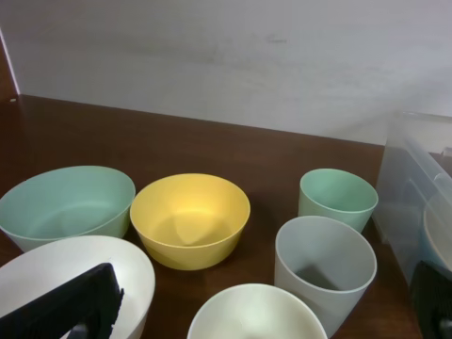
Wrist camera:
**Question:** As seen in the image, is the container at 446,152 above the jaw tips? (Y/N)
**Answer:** Y

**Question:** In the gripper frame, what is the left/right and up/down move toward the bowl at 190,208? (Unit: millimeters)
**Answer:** 94 mm to the left and 132 mm down

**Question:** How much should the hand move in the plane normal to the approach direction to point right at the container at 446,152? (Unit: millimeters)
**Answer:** 228 mm to the right and 78 mm down

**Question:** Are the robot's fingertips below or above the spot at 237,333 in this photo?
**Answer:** above

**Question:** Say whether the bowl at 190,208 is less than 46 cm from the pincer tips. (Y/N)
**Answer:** Y

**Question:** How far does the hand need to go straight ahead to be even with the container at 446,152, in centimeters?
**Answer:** 28.9 cm

